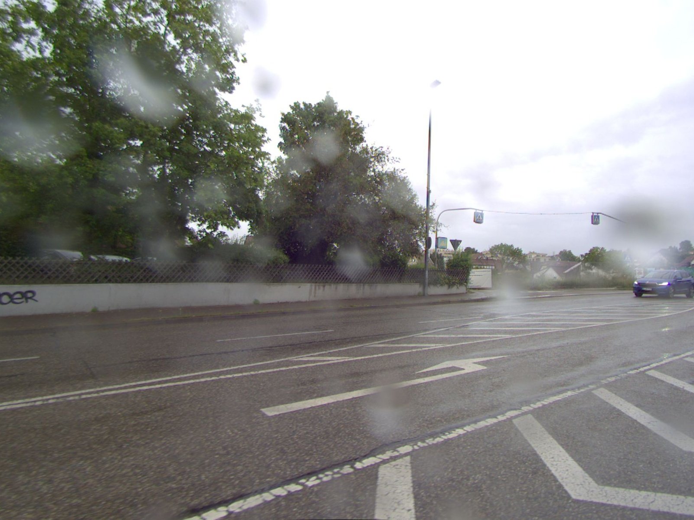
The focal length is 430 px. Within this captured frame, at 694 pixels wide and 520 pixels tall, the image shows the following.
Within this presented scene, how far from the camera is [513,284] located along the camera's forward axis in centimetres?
4144

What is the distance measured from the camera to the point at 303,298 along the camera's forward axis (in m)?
17.1

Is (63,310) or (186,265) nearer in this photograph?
(63,310)

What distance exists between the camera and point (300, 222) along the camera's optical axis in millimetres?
22138

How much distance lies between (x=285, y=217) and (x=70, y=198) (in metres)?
8.85

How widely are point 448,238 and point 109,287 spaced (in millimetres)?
21774

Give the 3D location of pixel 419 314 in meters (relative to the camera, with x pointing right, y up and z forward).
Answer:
(2.32, -1.68, 13.72)

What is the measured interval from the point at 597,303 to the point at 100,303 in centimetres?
1872

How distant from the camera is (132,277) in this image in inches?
588

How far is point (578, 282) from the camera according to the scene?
39.5 metres

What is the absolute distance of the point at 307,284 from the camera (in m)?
17.5

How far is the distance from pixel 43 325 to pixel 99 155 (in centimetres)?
630

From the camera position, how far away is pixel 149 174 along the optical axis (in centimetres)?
1594

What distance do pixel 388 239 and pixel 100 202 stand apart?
39.6 ft

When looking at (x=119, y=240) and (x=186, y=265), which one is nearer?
(x=186, y=265)

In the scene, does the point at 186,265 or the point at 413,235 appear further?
the point at 413,235

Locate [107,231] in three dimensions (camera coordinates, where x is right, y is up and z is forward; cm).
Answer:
(-775, 88, 1375)

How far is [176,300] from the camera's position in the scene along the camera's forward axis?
14.3 meters

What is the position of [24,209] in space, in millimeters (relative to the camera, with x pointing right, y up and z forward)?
(-9703, 1455, 12745)

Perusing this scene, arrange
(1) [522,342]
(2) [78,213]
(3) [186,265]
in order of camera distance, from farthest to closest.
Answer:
(3) [186,265] → (2) [78,213] → (1) [522,342]

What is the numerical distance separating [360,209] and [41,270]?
14.1 m

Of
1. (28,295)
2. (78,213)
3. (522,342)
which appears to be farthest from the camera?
(78,213)

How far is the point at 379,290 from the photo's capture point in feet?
65.7
